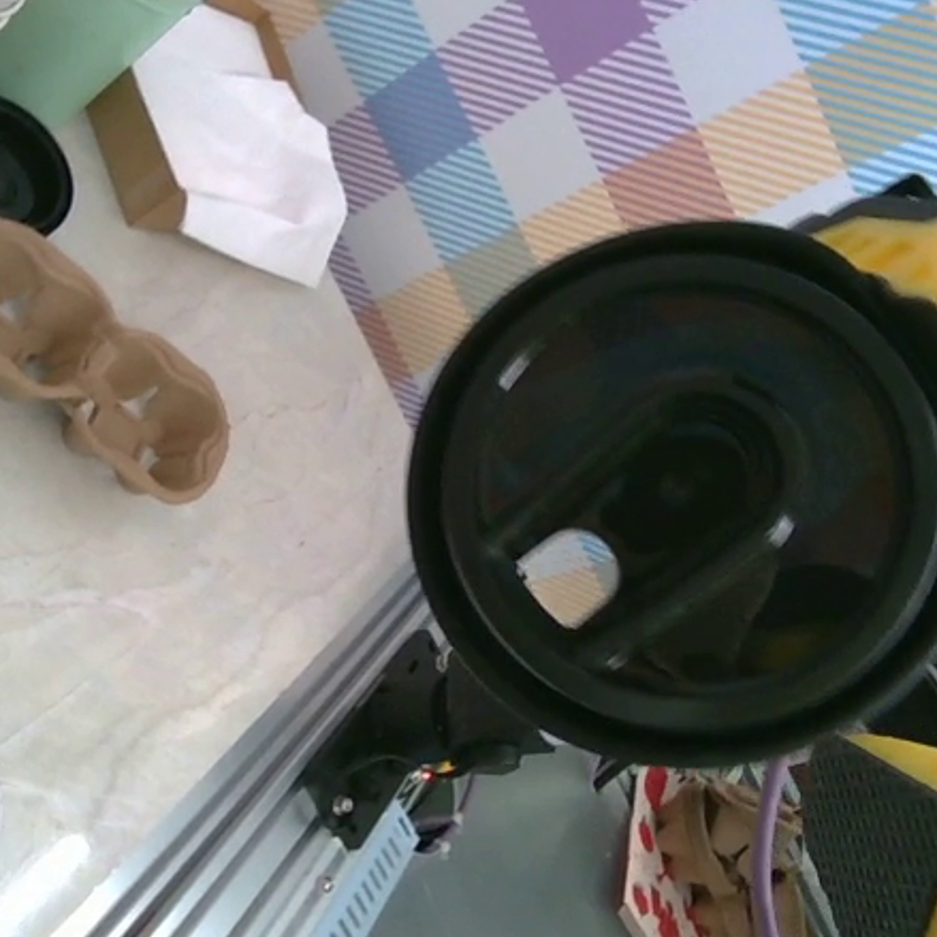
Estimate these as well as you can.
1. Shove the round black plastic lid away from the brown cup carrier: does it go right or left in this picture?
right
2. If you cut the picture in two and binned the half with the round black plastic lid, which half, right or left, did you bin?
right
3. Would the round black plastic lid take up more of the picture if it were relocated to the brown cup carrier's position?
no
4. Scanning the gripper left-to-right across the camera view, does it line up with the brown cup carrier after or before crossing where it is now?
before
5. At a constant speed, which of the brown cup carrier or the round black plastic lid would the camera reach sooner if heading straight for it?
the round black plastic lid
